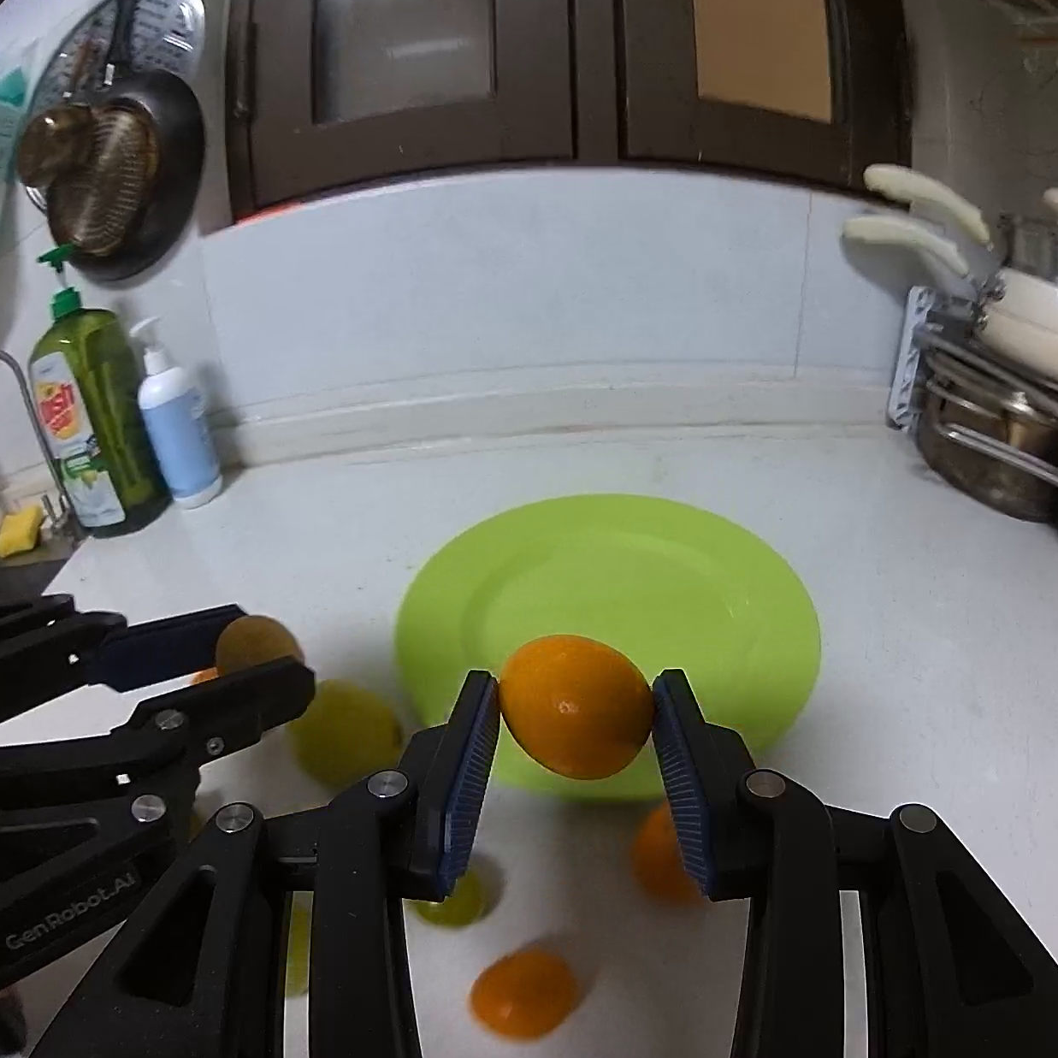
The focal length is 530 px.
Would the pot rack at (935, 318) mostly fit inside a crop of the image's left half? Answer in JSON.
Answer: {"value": "no"}
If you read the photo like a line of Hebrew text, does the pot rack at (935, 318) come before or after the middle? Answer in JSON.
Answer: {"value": "before"}
